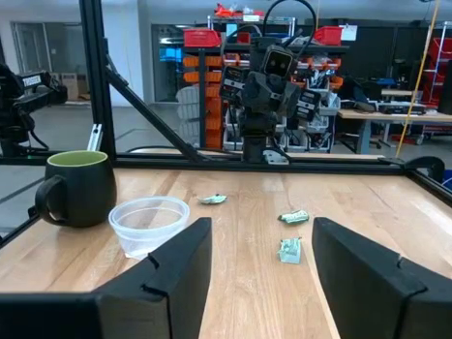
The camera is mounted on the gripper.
Operator: Determine the physical width of the dark green mug at [77, 190]. Measure in centimeters. Answer in JSON.
Robot: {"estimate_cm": 10.9}
